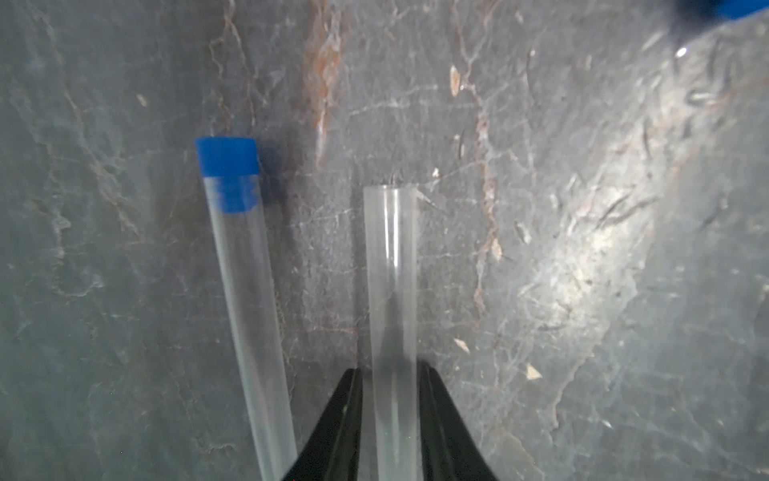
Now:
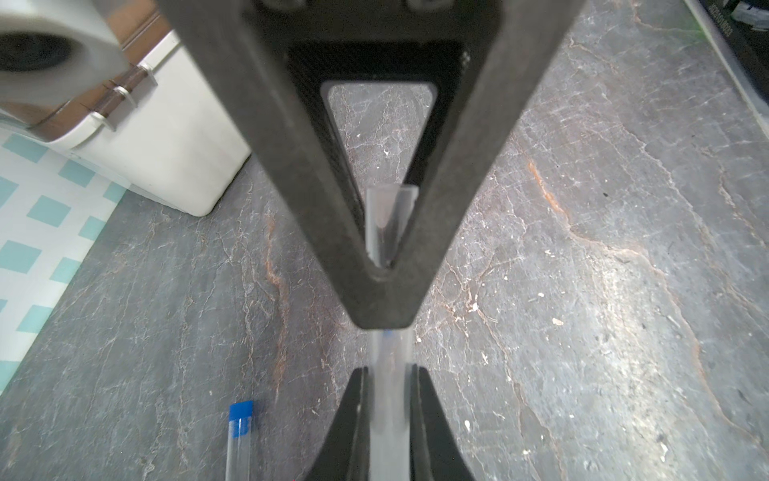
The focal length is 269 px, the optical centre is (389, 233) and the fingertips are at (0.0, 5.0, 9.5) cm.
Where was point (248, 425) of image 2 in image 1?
[255, 191]
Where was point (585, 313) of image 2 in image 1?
out of view
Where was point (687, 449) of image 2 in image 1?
out of view
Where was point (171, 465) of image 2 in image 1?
[104, 228]
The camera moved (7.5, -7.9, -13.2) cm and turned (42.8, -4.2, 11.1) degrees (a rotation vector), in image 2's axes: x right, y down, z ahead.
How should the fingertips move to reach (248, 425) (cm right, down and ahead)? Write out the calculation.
Match in image 1: (255, 191)
Lens distortion: small
Without the rotation = (255, 191) rotated by (-42.8, 4.2, -11.1) degrees = (268, 444)
Shift in x = 268 - 248 = 20 px
Pixels from centre = 268 - 389 = -121 px
Depth = (focal length × move right - pixels from centre × move ahead) / shift = (269 × 7.5 - (-121) × (-13.2)) / 20 = (2017.5 - 1597.2) / 20 = 420.3 / 20 = 21.0 cm
Right of the camera ≈ -11.0 cm
Down from the camera ≈ 14.1 cm
Offset = (right, down, depth) - fingertips = (-11.0, 14.1, 21.0) - (0.0, 5.0, 9.5) = (-11.0, 9.1, 11.5) cm
Between the fingers? no
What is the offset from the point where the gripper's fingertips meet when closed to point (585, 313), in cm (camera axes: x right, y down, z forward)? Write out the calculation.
Match in image 1: out of view, so can't triangulate
Estimated depth ≈ 18.3 cm
Right of the camera ≈ 13.3 cm
Down from the camera ≈ 5.1 cm
Offset = (right, down, depth) - fingertips = (13.3, 5.1, 18.3) - (0.0, 5.0, 9.5) = (13.3, 0.1, 8.8) cm
Between the fingers? no
